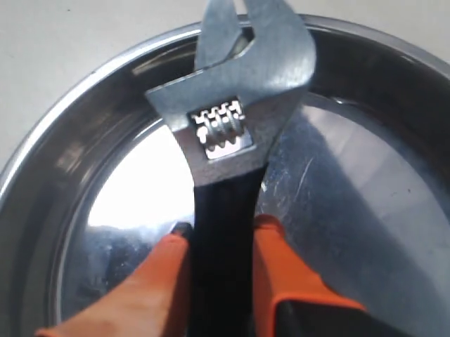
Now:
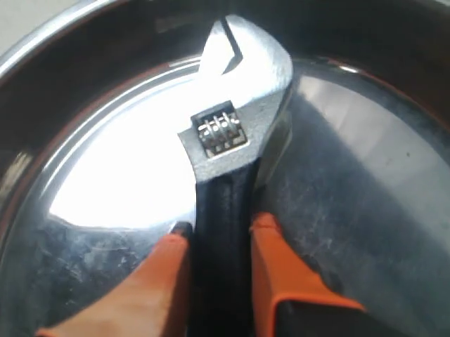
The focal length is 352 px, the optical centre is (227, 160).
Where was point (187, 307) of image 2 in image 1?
on the gripper
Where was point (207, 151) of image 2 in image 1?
moved
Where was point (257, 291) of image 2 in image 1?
on the gripper
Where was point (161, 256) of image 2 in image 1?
on the gripper
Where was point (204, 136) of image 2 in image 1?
moved
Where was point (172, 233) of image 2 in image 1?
on the gripper
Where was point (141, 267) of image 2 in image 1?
on the gripper
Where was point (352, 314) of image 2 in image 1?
on the gripper
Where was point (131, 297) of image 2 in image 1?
on the gripper
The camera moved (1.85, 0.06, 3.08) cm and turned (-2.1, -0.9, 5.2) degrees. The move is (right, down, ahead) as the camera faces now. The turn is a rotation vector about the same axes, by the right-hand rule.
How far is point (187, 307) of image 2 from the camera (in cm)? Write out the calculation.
Same point in image 1: it moves with the camera, so can't triangulate
Depth by eye ≈ 11.2 cm
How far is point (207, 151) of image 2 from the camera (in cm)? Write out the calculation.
Same point in image 1: it moved, so can't triangulate
Depth by eye ≈ 9.9 cm
